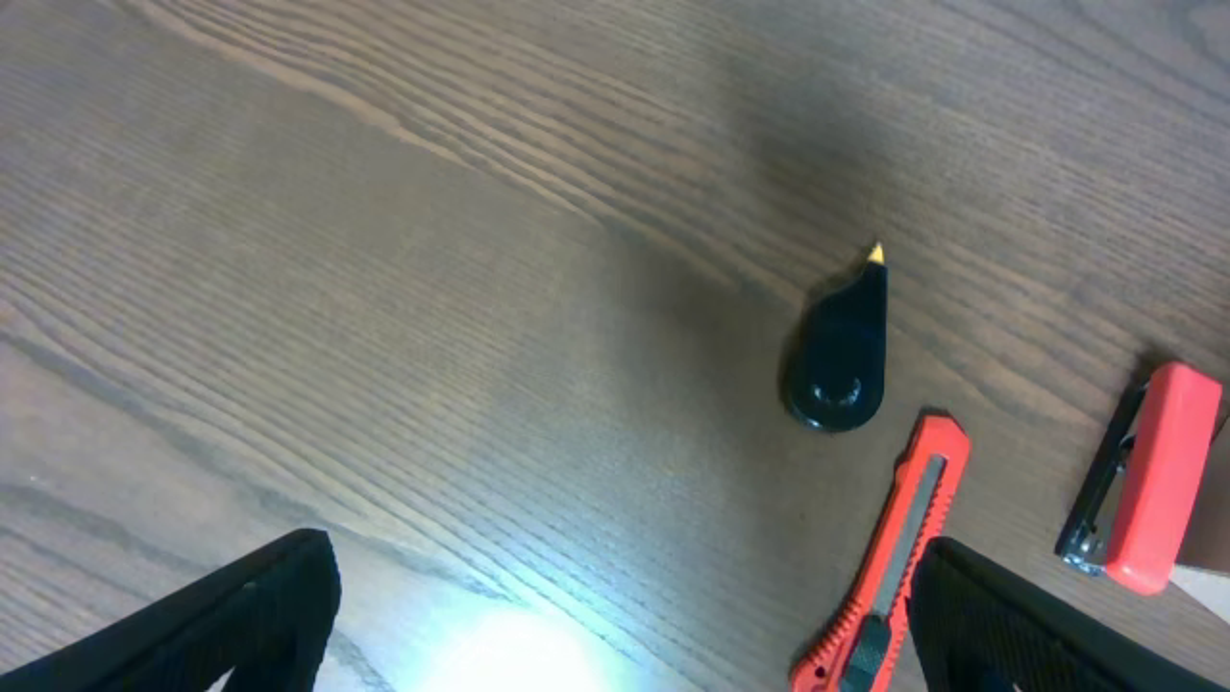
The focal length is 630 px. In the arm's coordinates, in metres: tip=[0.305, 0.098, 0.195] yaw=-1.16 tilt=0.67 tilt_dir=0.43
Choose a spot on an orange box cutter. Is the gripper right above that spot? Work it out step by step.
Orange box cutter: pixel (852, 660)
Where the gripper would land: (622, 511)
Offset right in the image ≈ 0.101 m
Offset up in the image ≈ -0.063 m
Image right, in the arm's axes = (cos(yaw), sin(yaw)) = (cos(-1.16), sin(-1.16)) = (0.399, -0.917)
Image up, in the arm's axes = (-sin(yaw), cos(yaw)) = (0.917, 0.399)
Move = offset right · image right + offset up · image up = 0.101 · (0.399, -0.917) + (-0.063) · (0.917, 0.399) = (-0.017, -0.118) m
Goal = tip + move = (0.305, 0.098) + (-0.017, -0.118) = (0.288, -0.020) m
Length of the move = √((-0.017)² + (-0.118)²) = 0.119 m
Lined up (within 0.02 m)? 0.119 ≥ 0.02, so no
